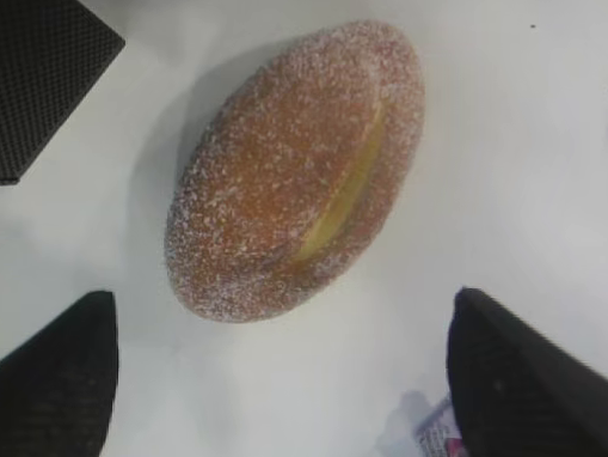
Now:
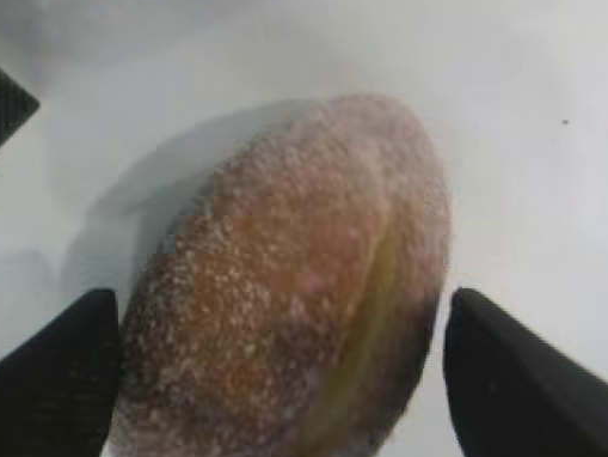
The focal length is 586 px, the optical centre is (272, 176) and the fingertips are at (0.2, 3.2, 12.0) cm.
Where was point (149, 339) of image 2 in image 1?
[209, 172]
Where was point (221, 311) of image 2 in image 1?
[259, 158]
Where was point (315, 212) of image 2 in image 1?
[329, 100]
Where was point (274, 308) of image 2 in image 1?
[294, 161]
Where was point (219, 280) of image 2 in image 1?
[260, 138]
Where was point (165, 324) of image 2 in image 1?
[221, 163]
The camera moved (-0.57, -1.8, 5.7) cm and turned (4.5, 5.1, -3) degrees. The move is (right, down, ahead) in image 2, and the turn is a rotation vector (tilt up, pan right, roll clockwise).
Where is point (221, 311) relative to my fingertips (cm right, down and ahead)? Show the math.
Same point in image 1: (259, 158)
Lens distortion: small
With the camera's turn undone = (259, 158) rotated by (-4.5, -5.1, 3) degrees = (206, 202)
Parallax in y = 202 − 311 = -109 px
Pixels from centre = 202 − 176 = 26 px
Depth = (focal length × move down − pixels from centre × move ahead) ÷ parallax = (586 × (-1.8) − 26 × 5.7) ÷ (-109) = (-1054.8 − 148.2) ÷ (-109) = -1203 ÷ (-109) = 11.0 cm
Right of the camera = (x − centre x) × depth ÷ focal length = (221 − 272) × 11.0 ÷ 586 = -1.0 cm
Down from the camera = (y − centre y) × depth ÷ focal length = (311 − 176) × 11.0 ÷ 586 = 2.5 cm
Offset = (right, down, depth) − fingertips = (-1.0, 2.5, 11.0) − (0.2, 3.2, 12.0) = (-1.2, -0.7, -1.0) cm
Would closing now pinch that exact spot? yes
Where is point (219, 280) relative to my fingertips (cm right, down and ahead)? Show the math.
Same point in image 1: (260, 138)
Lens distortion: small
With the camera's turn undone = (260, 138) rotated by (-4.5, -5.1, 3) degrees = (208, 182)
Parallax in y = 182 − 280 = -98 px
Pixels from centre = 182 − 176 = 6 px
Depth = (focal length × move down − pixels from centre × move ahead) ÷ parallax = (586 × (-1.8) − 6 × 5.7) ÷ (-98) = (-1054.8 − 34.2) ÷ (-98) = -1089 ÷ (-98) = 11.1 cm
Right of the camera = (x − centre x) × depth ÷ focal length = (219 − 272) × 11.1 ÷ 586 = -1.0 cm
Down from the camera = (y − centre y) × depth ÷ focal length = (280 − 176) × 11.1 ÷ 586 = 2.0 cm
Offset = (right, down, depth) − fingertips = (-1.0, 2.0, 11.1) − (0.2, 3.2, 12.0) = (-1.2, -1.2, -0.9) cm
Would closing now pinch that exact spot? maybe
